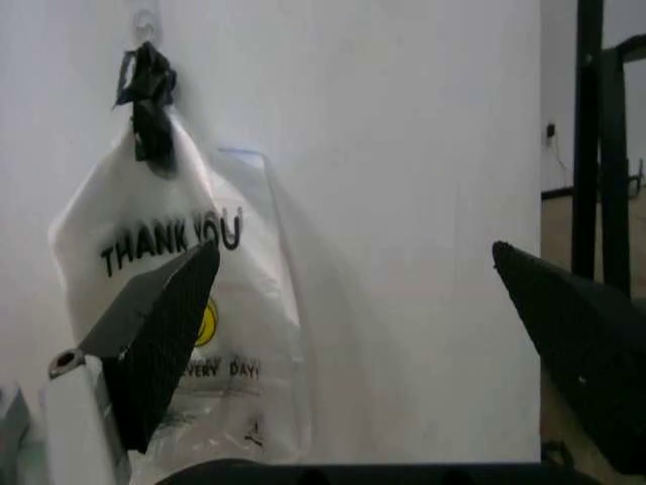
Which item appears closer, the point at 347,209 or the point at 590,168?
the point at 347,209

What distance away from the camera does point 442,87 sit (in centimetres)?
43.1

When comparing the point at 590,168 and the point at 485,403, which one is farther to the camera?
the point at 590,168

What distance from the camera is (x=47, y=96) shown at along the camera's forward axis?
1.416 feet

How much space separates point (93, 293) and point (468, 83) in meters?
0.521

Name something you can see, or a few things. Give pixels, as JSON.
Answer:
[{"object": "black rack", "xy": [595, 153]}]

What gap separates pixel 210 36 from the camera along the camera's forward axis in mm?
421

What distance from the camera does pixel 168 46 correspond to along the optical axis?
1.388 feet

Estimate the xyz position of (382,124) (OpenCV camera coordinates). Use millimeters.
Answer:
(84, -122, 439)

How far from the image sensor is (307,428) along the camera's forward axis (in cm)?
40.5

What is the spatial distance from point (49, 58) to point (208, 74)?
0.684 feet

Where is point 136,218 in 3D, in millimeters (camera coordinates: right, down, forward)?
(-249, -28, 441)

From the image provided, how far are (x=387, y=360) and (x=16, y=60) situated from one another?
1.940 feet

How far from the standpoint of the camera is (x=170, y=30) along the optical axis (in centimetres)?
41.9

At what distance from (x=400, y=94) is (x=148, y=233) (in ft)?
1.224

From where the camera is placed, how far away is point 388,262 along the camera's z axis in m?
0.468

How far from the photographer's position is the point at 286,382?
39.3cm

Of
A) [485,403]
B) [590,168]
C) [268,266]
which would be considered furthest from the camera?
[590,168]
